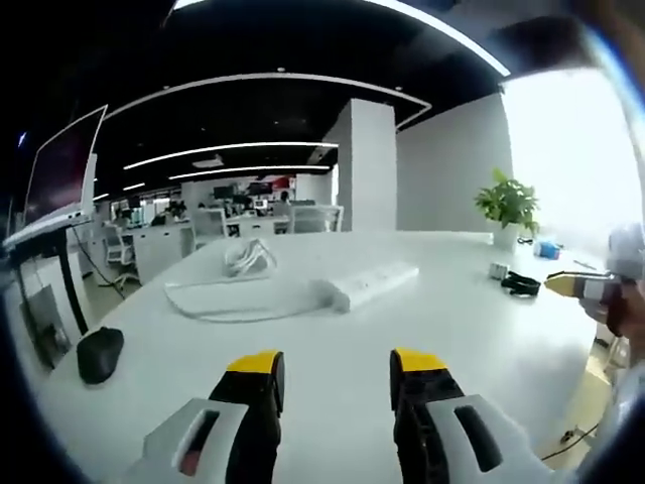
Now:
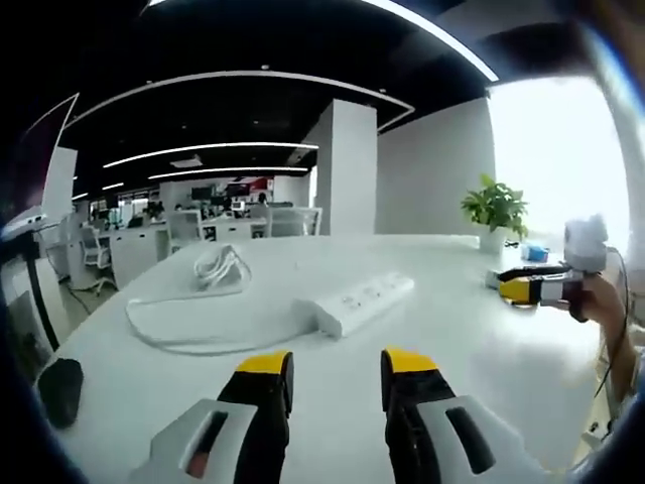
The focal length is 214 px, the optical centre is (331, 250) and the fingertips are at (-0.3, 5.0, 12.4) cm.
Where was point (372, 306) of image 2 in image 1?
[379, 287]
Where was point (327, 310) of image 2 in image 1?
[340, 290]
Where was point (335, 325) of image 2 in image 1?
[345, 301]
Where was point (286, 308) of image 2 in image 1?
[306, 289]
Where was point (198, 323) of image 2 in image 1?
[230, 300]
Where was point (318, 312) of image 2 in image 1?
[334, 291]
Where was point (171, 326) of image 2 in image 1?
[206, 302]
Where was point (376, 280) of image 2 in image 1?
[386, 268]
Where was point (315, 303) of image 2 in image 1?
[331, 282]
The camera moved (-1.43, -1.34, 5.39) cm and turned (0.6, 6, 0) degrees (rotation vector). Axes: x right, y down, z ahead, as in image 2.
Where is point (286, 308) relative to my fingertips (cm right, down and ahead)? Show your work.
In image 1: (306, 289)
Lens distortion: too large to triangulate
Depth by eye ≈ 28.6 cm
Right of the camera ≈ -6.2 cm
Down from the camera ≈ 8.0 cm
Offset = (right, down, depth) - fingertips = (-6.2, 8.0, 28.6) - (-0.3, 5.0, 12.4) = (-5.9, 3.0, 16.2) cm
Would closing now pinch that exact spot? no
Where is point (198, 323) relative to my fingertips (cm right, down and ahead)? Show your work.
In image 1: (230, 300)
Lens distortion: too large to triangulate
Depth by eye ≈ 22.0 cm
Right of the camera ≈ -16.8 cm
Down from the camera ≈ 9.1 cm
Offset = (right, down, depth) - fingertips = (-16.8, 9.1, 22.0) - (-0.3, 5.0, 12.4) = (-16.5, 4.1, 9.6) cm
Would closing now pinch that exact spot? no
